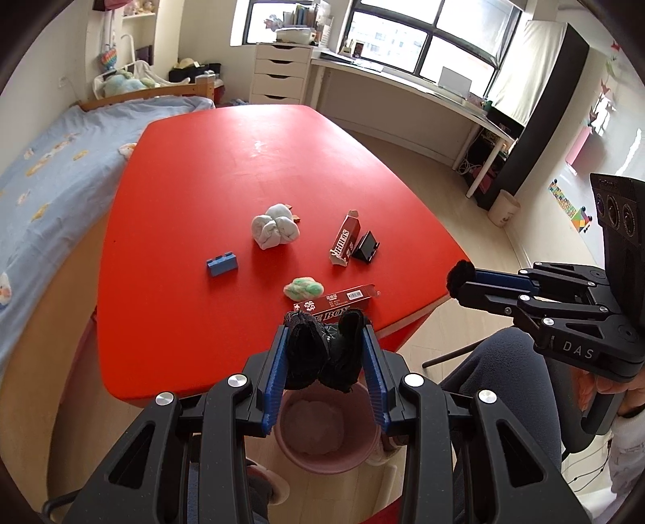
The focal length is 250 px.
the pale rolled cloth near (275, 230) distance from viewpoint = 26.5 centimetres
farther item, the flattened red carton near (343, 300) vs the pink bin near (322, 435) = The pink bin
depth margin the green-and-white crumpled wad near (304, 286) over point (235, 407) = 17.8 centimetres
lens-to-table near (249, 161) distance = 40.5 centimetres
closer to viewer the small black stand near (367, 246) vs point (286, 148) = The small black stand near (367, 246)
